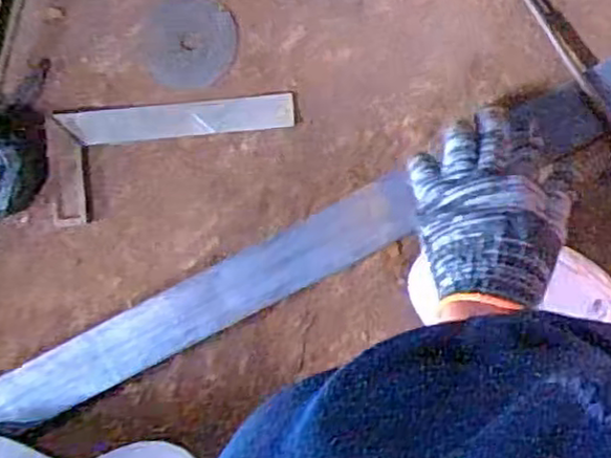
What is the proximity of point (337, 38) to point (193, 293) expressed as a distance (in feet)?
0.782

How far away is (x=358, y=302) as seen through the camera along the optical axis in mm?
595

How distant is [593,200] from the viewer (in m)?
0.498

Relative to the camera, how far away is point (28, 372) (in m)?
0.694

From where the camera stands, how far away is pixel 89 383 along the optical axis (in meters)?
0.695

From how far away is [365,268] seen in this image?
0.591 meters

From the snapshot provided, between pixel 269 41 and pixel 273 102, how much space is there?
0.048 metres

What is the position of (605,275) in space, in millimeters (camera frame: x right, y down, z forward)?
(218, 36, 503)

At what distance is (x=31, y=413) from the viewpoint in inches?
27.72

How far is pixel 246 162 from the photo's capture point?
611 millimetres

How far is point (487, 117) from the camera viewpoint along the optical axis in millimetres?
489

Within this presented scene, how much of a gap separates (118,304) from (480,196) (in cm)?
35.7

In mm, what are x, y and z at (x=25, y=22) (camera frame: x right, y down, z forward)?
(-217, -170, 647)

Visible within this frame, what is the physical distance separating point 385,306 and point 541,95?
213 mm

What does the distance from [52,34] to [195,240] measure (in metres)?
0.204

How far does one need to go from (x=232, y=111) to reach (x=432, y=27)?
17.4cm

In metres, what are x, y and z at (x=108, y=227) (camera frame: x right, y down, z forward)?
(-0.155, -0.004, 0.669)

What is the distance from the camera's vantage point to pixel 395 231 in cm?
57.3
